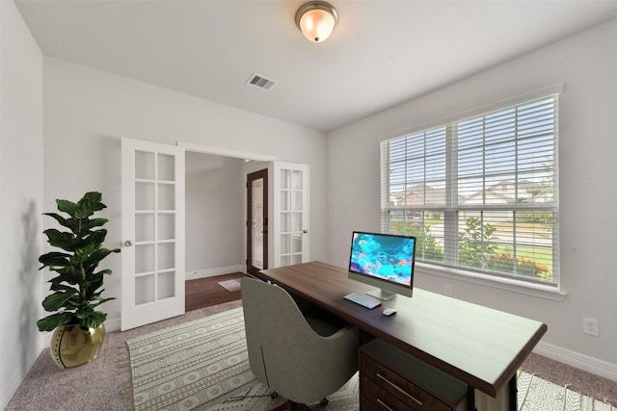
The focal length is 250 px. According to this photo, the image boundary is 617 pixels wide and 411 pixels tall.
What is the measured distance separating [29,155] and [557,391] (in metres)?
4.48

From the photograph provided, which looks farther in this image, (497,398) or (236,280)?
(236,280)

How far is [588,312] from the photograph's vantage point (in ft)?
6.57

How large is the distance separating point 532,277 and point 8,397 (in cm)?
421

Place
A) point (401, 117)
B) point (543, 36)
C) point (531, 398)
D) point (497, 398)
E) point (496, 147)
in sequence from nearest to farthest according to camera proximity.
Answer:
point (497, 398), point (531, 398), point (543, 36), point (496, 147), point (401, 117)

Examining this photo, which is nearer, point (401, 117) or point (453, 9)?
point (453, 9)

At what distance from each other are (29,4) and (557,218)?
178 inches

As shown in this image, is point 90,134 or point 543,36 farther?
point 90,134

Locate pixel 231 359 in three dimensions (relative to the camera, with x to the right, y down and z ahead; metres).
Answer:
(-0.66, 1.33, 2.14)

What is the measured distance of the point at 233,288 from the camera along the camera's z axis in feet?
13.5

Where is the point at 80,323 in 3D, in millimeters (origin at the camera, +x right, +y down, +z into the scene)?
(-1816, 945, 1970)

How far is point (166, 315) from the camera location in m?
2.90

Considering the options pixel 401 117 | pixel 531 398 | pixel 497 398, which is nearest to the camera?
pixel 497 398

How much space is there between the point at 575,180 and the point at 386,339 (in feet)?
7.47

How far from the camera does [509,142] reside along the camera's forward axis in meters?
2.45

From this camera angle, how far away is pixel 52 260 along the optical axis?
194 centimetres

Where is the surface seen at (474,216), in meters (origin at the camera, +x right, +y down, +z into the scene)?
(1.82, 0.12, 2.70)

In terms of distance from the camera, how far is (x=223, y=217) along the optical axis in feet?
16.9

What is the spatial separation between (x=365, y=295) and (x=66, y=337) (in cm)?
235

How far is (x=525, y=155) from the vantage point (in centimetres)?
233

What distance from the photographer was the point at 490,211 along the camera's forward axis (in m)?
2.57

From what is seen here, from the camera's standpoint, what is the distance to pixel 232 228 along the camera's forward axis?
527 centimetres

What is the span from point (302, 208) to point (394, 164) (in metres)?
1.66
